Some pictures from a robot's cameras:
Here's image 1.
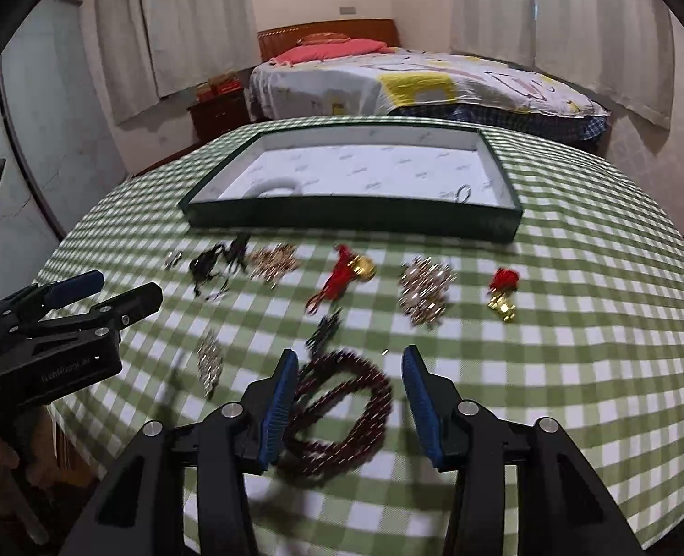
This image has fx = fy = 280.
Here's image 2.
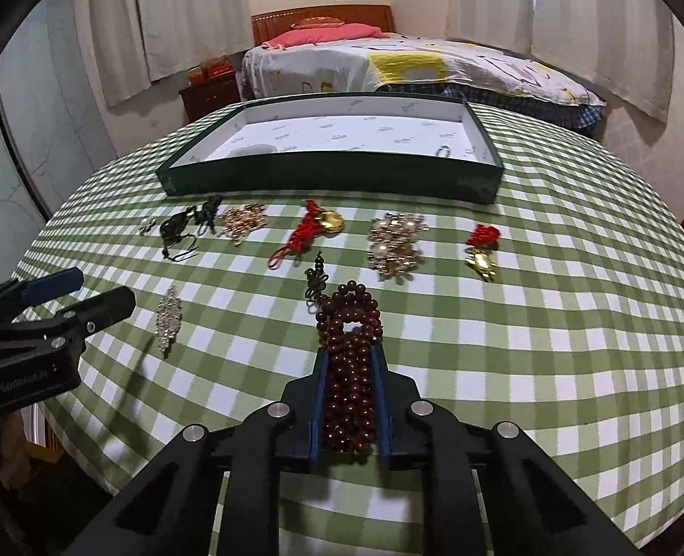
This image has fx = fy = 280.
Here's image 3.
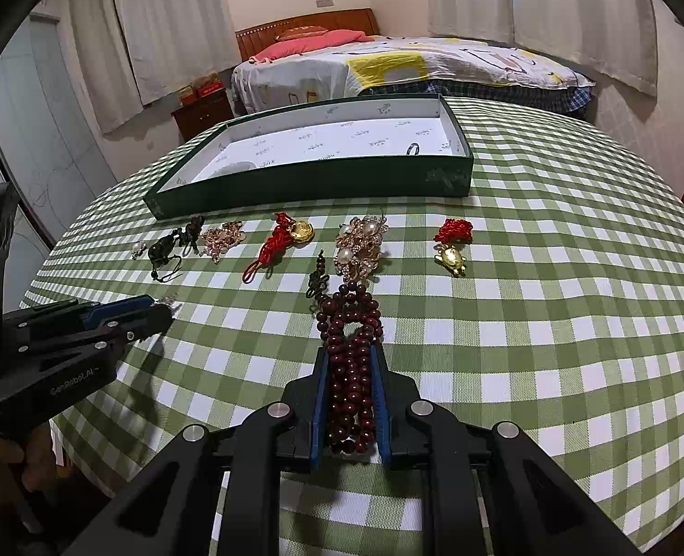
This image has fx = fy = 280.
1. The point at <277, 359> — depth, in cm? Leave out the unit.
14
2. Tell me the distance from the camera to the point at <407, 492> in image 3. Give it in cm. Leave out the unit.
8
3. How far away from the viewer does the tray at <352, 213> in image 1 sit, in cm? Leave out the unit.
22
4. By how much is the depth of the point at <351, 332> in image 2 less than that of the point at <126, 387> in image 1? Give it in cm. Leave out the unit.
2
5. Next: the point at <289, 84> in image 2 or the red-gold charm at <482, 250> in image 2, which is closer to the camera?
red-gold charm at <482, 250> in image 2
